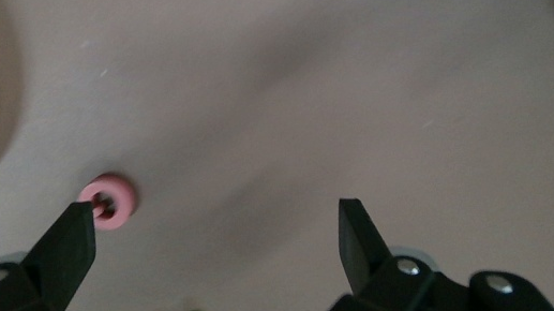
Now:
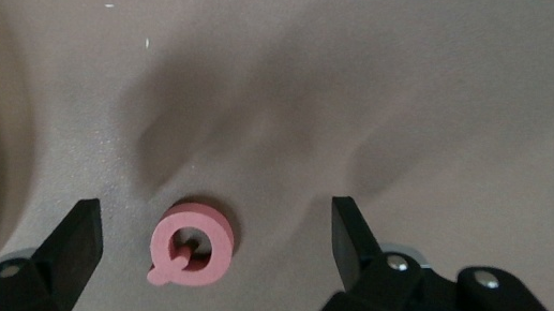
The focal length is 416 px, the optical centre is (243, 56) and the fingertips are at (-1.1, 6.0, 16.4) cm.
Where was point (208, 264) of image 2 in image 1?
[114, 216]
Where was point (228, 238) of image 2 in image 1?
[130, 203]
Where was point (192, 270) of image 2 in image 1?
[103, 218]
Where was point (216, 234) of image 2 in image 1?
[123, 199]
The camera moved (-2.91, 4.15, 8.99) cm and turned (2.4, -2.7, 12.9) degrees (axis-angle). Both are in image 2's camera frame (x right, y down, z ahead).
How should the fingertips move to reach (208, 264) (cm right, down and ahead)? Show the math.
Match in image 1: (114, 216)
Lens distortion: small
With the camera's turn undone = (114, 216) rotated by (-2.4, 2.7, -12.9) degrees = (174, 257)
Disparity in x = 174 − 208 = -34 px
Pixels from centre = 174 − 243 = -69 px
Depth = (focal length × move right − pixels from centre × move ahead) ÷ disparity = (416 × (-2.91) − (-69) × 8.99) ÷ (-34) = (-1210.56 − (-620.31)) ÷ (-34) = -590.25 ÷ (-34) = 17.4 cm
Right of the camera = (x − centre x) × depth ÷ focal length = (208 − 243) × 17.4 ÷ 416 = -1.5 cm
Down from the camera = (y − centre y) × depth ÷ focal length = (264 − 56) × 17.4 ÷ 416 = 8.7 cm
From the fingertips = (right, down, depth) − fingertips = (-1.5, 8.7, 17.4) − (-1.1, 6.0, 16.4) = (-0.4, 2.7, 1.0) cm
Between the fingers? no
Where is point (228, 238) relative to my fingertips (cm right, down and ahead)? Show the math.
Match in image 1: (130, 203)
Lens distortion: small
With the camera's turn undone = (130, 203) rotated by (-2.4, 2.7, -12.9) degrees = (187, 241)
Disparity in x = 187 − 228 = -41 px
Pixels from centre = 187 − 243 = -56 px
Depth = (focal length × move right − pixels from centre × move ahead) ÷ disparity = (416 × (-2.91) − (-56) × 8.99) ÷ (-41) = (-1210.56 − (-503.44)) ÷ (-41) = -707.12 ÷ (-41) = 17.2 cm
Right of the camera = (x − centre x) × depth ÷ focal length = (228 − 243) × 17.2 ÷ 416 = -0.6 cm
Down from the camera = (y − centre y) × depth ÷ focal length = (238 − 56) × 17.2 ÷ 416 = 7.5 cm
From the fingertips = (right, down, depth) − fingertips = (-0.6, 7.5, 17.2) − (-1.1, 6.0, 16.4) = (0.5, 1.5, 0.8) cm
Between the fingers? maybe
